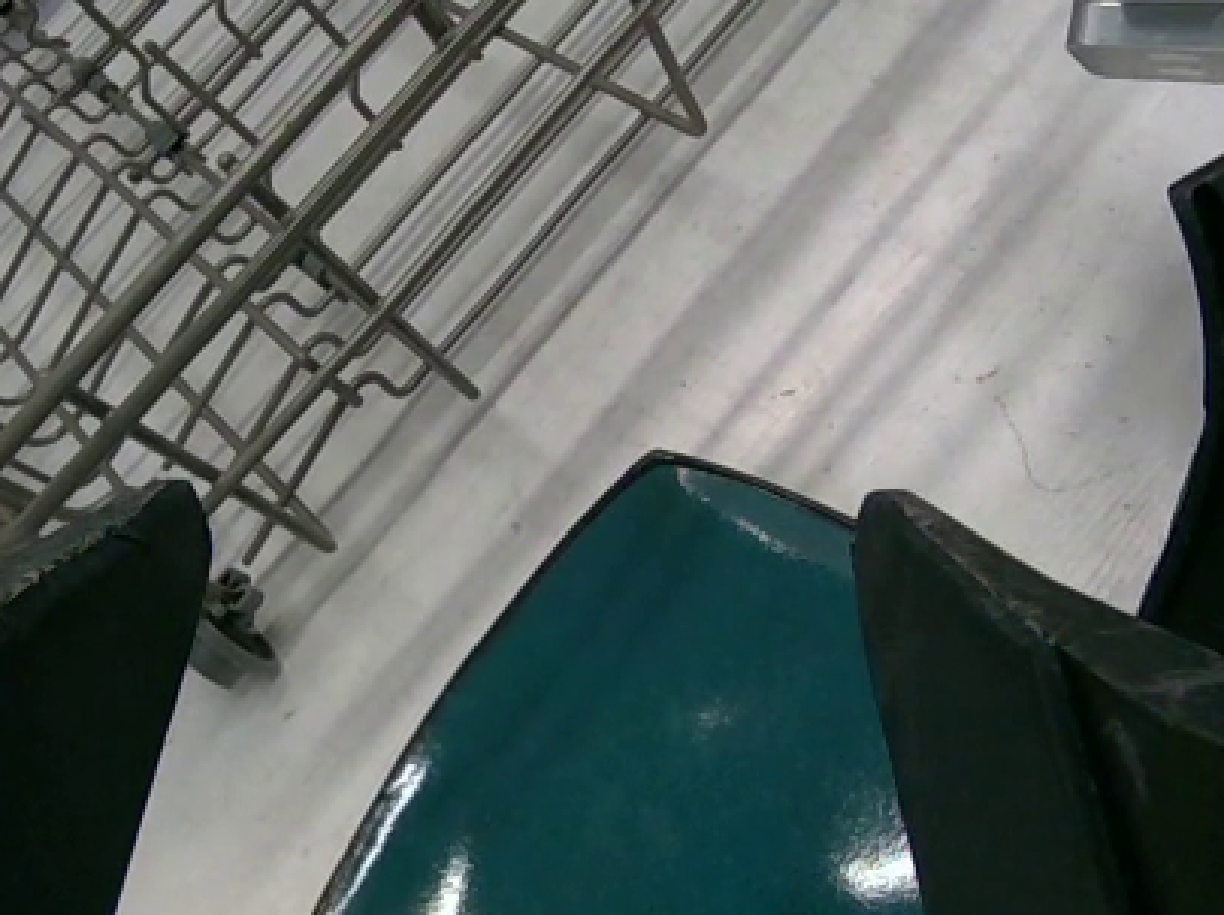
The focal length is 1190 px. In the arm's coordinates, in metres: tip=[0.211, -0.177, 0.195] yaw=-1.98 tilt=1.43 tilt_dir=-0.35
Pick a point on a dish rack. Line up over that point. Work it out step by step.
Dish rack: pixel (222, 49)
Going straight down, the gripper lands at: (829, 784)
Error right in the picture ~ -0.233 m
Error up in the picture ~ 0.331 m
Picture right, in the arm's axes = (cos(yaw), sin(yaw)) = (cos(-1.98), sin(-1.98)) = (-0.398, -0.917)
Picture up, in the arm's axes = (-sin(yaw), cos(yaw)) = (0.917, -0.398)
Move = error right * picture right + error up * picture up = -0.233 * (-0.398, -0.917) + 0.331 * (0.917, -0.398) = (0.396, 0.082) m
New position = tip + move = (0.211, -0.177) + (0.396, 0.082) = (0.607, -0.095) m
Distance to move = sqrt(0.396**2 + 0.082**2) = 0.404 m
Lined up before moving (within 0.02 m)? 0.404 >= 0.02, so no
